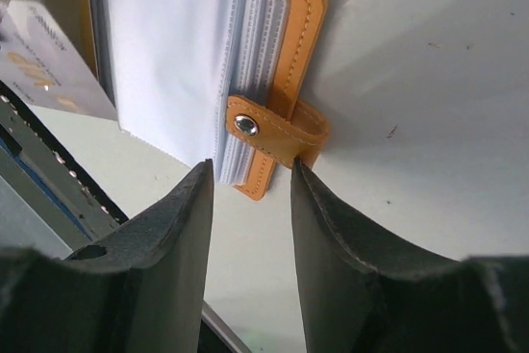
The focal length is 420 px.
* **gripper-closest of the metal snap and the wallet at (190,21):** the metal snap
